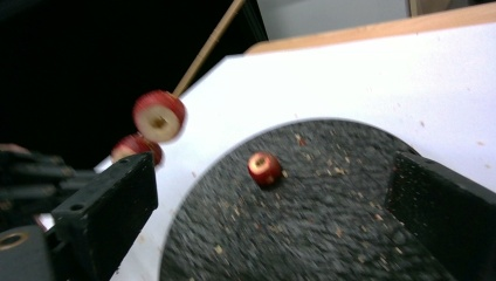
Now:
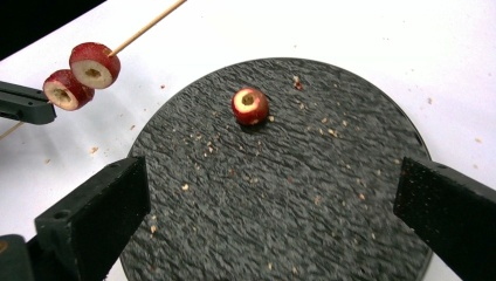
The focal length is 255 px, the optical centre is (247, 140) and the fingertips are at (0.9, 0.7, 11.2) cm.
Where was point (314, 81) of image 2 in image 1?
[313, 134]
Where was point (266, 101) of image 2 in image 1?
[276, 160]
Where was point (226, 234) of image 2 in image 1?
out of view
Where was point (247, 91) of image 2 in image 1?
[258, 155]
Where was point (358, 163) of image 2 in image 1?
[368, 189]
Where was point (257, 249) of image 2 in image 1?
out of view
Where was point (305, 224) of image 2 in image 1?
[332, 256]
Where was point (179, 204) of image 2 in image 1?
[215, 266]
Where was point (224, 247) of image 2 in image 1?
out of view
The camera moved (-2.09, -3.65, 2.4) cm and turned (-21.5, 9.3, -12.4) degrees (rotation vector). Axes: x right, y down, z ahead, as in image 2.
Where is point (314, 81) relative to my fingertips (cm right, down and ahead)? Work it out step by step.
Match in image 1: (313, 134)
Lens distortion: small
With the camera's turn undone = (313, 134) rotated by (21.5, -9.3, 12.4) degrees = (284, 46)
Parallax in y = 46 − 81 = -35 px
Pixels from centre = 46 − 140 = -94 px
Depth = (focal length × move down − pixels from centre × move ahead) / parallax = (255 × (-3.65) − (-94) × 2.4) / (-35) = (-930.75 − (-225.6)) / (-35) = -705.15 / (-35) = 20.1 cm
Right of the camera = (x − centre x) × depth / focal length = (314 − 247) × 20.1 / 255 = 5.3 cm
Down from the camera = (y − centre y) × depth / focal length = (81 − 140) × 20.1 / 255 = -4.7 cm
From the fingertips = (right, down, depth) − fingertips = (5.3, -4.7, 20.1) − (0.9, 0.7, 11.2) = (4.4, -5.4, 8.9) cm
Would the fingertips close on that exact spot? no
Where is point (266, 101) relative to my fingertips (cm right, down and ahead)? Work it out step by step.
Match in image 1: (276, 160)
Lens distortion: small
With the camera's turn undone = (276, 160) rotated by (21.5, -9.3, 12.4) degrees = (240, 64)
Parallax in y = 64 − 101 = -37 px
Pixels from centre = 64 − 140 = -76 px
Depth = (focal length × move down − pixels from centre × move ahead) / parallax = (255 × (-3.65) − (-76) × 2.4) / (-37) = (-930.75 − (-182.4)) / (-37) = -748.35 / (-37) = 20.2 cm
Right of the camera = (x − centre x) × depth / focal length = (266 − 247) × 20.2 / 255 = 1.5 cm
Down from the camera = (y − centre y) × depth / focal length = (101 − 140) × 20.2 / 255 = -3.1 cm
From the fingertips = (right, down, depth) − fingertips = (1.5, -3.1, 20.2) − (0.9, 0.7, 11.2) = (0.6, -3.8, 9.0) cm
Would the fingertips close on that exact spot? no
